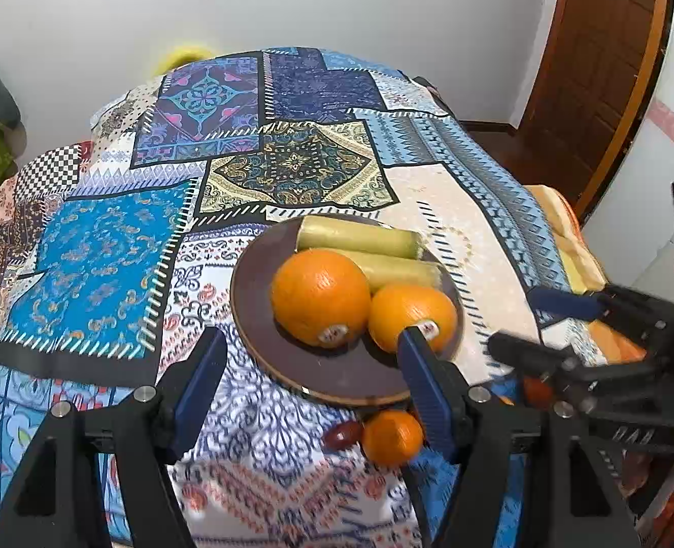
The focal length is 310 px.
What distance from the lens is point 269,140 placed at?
0.408 m

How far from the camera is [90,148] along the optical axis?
560 millimetres

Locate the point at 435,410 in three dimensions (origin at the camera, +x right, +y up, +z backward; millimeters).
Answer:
(27, -38, -77)

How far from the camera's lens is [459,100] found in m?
1.601

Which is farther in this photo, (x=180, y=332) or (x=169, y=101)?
(x=169, y=101)

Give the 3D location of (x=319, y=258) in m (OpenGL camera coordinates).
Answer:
(-0.011, 0.010, -0.199)

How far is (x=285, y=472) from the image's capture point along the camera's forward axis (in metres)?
0.162

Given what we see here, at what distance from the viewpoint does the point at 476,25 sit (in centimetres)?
118.4

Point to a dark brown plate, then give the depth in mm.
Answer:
(338,376), 206 mm

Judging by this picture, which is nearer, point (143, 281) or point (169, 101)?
point (143, 281)

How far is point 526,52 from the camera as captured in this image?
138.7 cm

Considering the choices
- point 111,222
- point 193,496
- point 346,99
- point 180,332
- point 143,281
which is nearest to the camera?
point 193,496

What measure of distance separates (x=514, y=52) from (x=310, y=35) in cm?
135.4

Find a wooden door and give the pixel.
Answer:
(602, 76)

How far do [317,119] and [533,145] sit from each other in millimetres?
2024

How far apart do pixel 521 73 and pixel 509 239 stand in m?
2.088

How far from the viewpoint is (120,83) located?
2.892 ft

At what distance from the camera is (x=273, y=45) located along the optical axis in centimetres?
104.2

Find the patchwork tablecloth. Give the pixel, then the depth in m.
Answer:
(110, 269), 0.244 m

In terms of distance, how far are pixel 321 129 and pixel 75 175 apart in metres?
0.643
